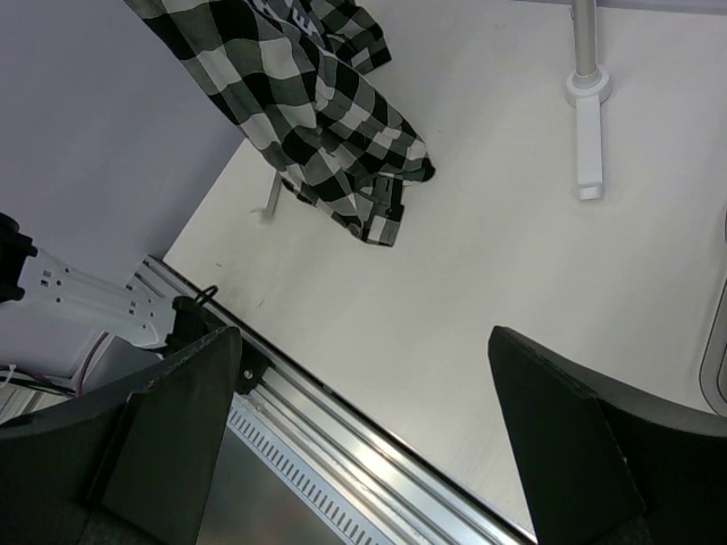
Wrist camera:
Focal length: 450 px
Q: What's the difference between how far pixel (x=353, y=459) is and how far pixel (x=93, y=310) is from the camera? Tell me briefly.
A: 3.1 inches behind.
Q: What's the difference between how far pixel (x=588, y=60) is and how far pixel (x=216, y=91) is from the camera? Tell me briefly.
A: 5.1 inches behind.
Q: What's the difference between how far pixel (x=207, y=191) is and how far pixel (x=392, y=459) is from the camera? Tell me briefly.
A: 15.2 inches behind.
